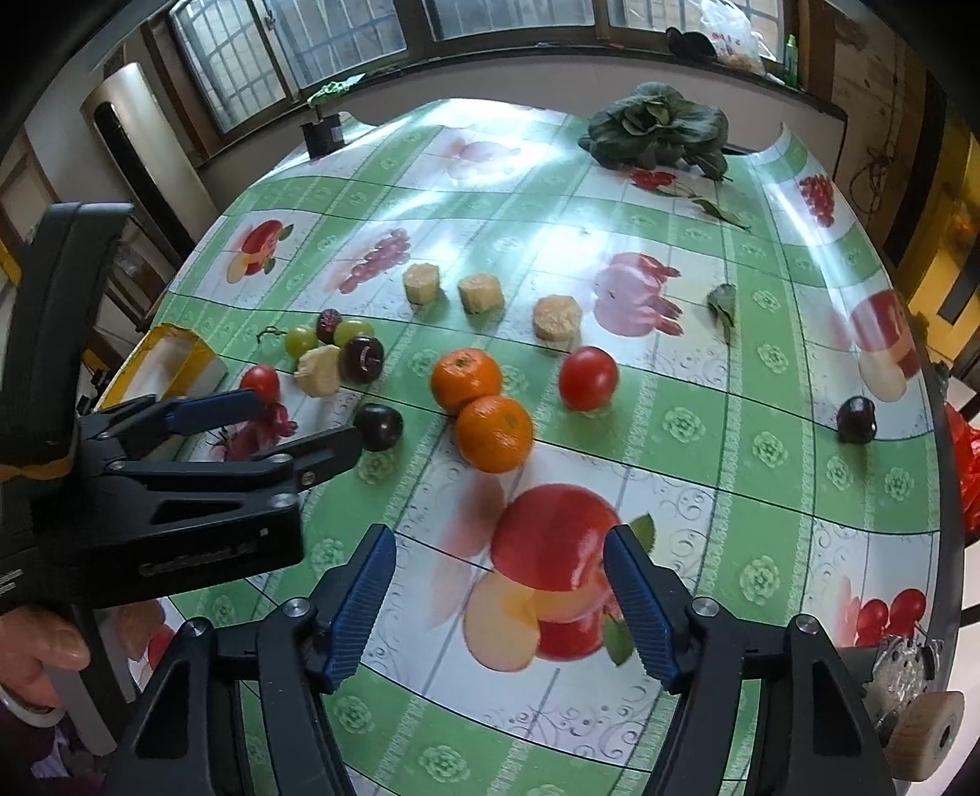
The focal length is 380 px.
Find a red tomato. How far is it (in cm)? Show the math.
Position in the image: (590, 374)
Edges: (588, 346), (588, 410)
Apparent size = 410 - 346 = 64 px
True size ≈ 3.1 cm
Depth = focal length × true size / apparent size = 380 × 3.1 / 64 = 18.4 cm
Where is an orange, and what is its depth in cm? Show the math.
Position in the image: (495, 429)
Edges: (494, 395), (494, 473)
Apparent size = 473 - 395 = 78 px
True size ≈ 3.5 cm
Depth = focal length × true size / apparent size = 380 × 3.5 / 78 = 17.1 cm
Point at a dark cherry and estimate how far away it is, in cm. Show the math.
Position in the image: (379, 424)
Edges: (378, 403), (378, 451)
Apparent size = 451 - 403 = 48 px
True size ≈ 2.5 cm
Depth = focal length × true size / apparent size = 380 × 2.5 / 48 = 19.8 cm
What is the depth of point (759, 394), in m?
0.177
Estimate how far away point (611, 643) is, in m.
0.137
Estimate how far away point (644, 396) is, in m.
0.191
